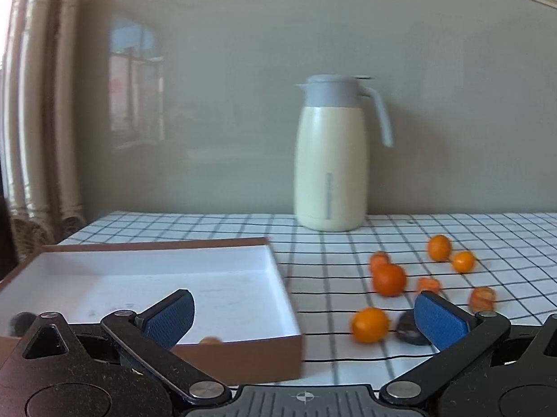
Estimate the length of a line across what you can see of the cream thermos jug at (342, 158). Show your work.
Actual span ≈ 27.2 cm
Opposite edges: (340, 231), (346, 75)
Span in the image = sqrt((346 - 340)^2 + (231 - 75)^2) = 156 px
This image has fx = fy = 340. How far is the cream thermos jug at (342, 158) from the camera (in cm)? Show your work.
Depth = focal length * actual span / span in the image = 340 * 27.2 / 156 = 59.3 cm
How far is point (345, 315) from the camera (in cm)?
35.1
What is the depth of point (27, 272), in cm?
32.1
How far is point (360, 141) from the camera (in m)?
0.575
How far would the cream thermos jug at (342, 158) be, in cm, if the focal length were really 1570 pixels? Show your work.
Depth = focal length * actual span / span in the image = 1570 * 27.2 / 156 = 273.7 cm
